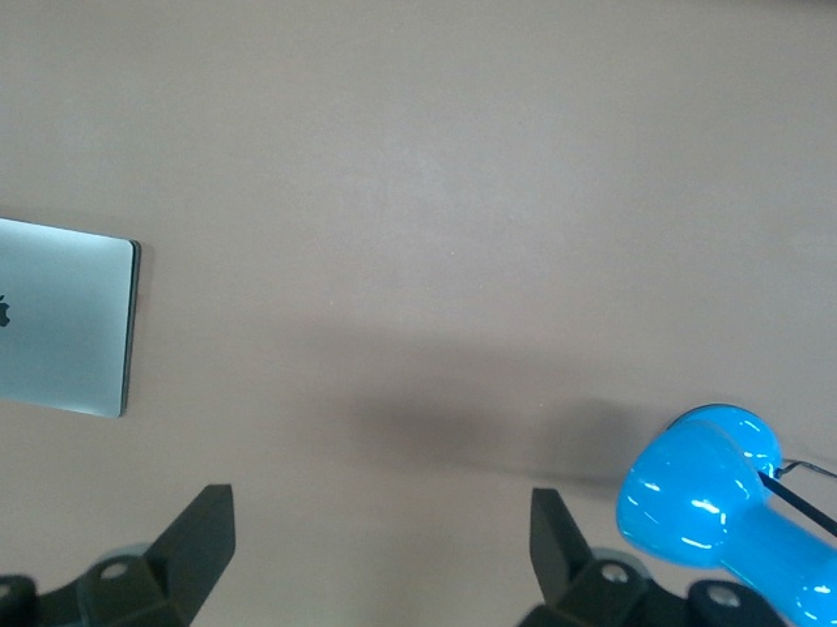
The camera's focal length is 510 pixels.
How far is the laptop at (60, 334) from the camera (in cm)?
60.2
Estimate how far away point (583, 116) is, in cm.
54.3
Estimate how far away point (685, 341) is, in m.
0.569
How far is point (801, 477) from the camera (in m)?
0.581
